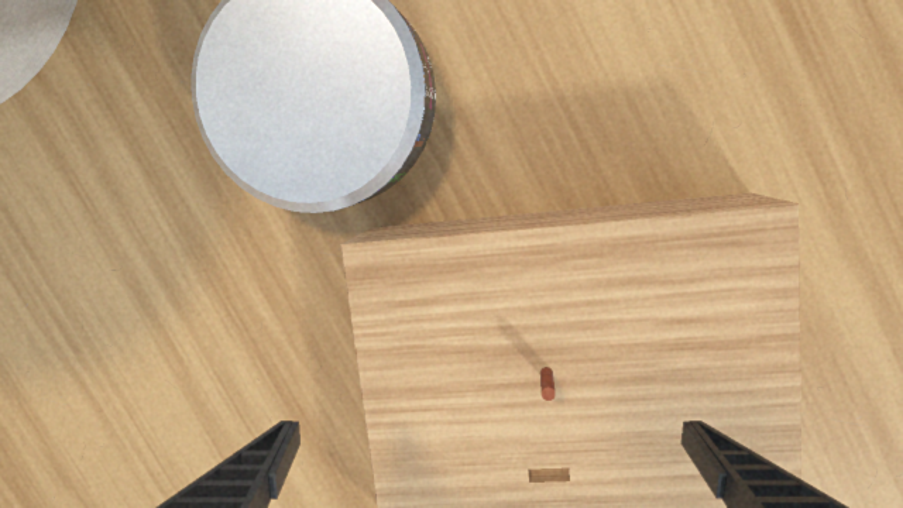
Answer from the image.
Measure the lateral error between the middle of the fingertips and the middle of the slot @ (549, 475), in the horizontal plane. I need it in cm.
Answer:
around 4.8 cm
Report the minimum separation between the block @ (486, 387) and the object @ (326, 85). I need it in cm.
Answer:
around 1.1 cm
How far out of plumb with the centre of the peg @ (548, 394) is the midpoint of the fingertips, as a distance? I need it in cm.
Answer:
around 1.7 cm
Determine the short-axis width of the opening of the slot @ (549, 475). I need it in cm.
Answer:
around 0.5 cm
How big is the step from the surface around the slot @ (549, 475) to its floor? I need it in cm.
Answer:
around 0.4 cm
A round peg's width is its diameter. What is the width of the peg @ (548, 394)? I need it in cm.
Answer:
around 0.4 cm
